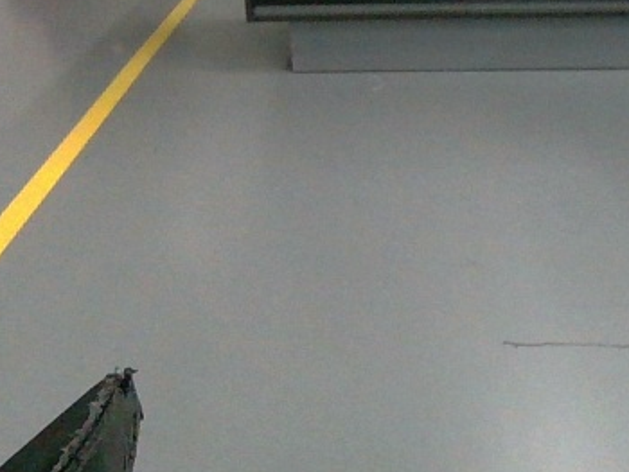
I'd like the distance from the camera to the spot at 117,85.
The spot at 117,85 sits about 5.8ft away.
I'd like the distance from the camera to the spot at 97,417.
The spot at 97,417 sits about 0.3ft away.
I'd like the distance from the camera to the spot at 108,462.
The spot at 108,462 sits about 0.3ft away.
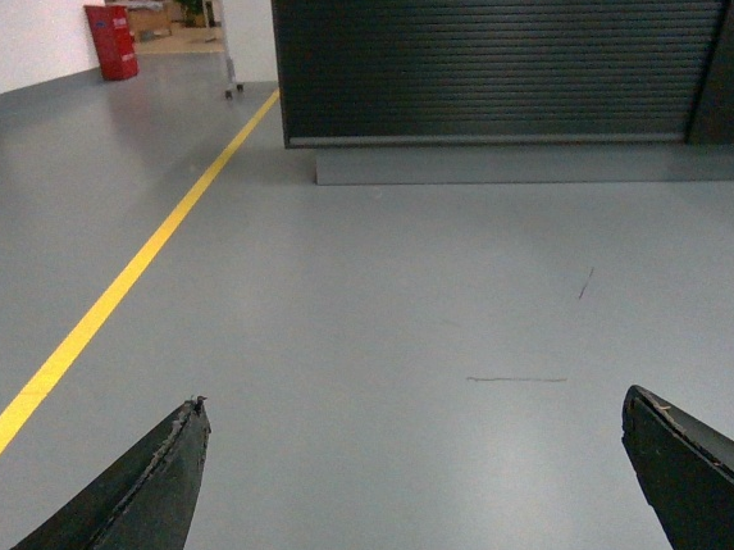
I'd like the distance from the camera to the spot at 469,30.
The spot at 469,30 sits about 4.9ft away.
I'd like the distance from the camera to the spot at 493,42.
The spot at 493,42 sits about 5.0ft away.
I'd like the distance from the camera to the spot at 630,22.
The spot at 630,22 sits about 4.9ft away.
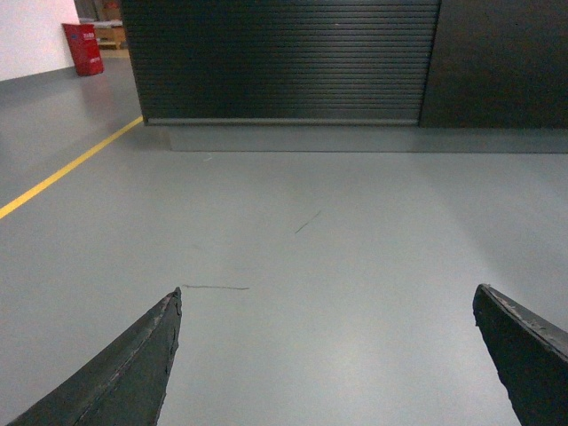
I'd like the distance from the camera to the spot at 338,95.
The spot at 338,95 sits about 5.2ft away.
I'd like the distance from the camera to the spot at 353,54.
The spot at 353,54 sits about 4.9ft away.
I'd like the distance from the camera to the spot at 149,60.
The spot at 149,60 sits about 5.1ft away.
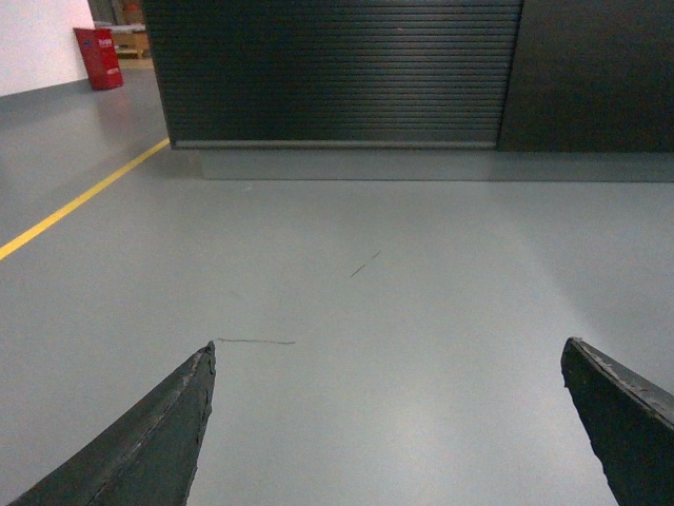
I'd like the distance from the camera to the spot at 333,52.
The spot at 333,52 sits about 4.9ft away.
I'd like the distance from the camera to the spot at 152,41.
The spot at 152,41 sits about 4.8ft away.
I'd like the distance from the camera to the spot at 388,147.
The spot at 388,147 sits about 5.4ft away.
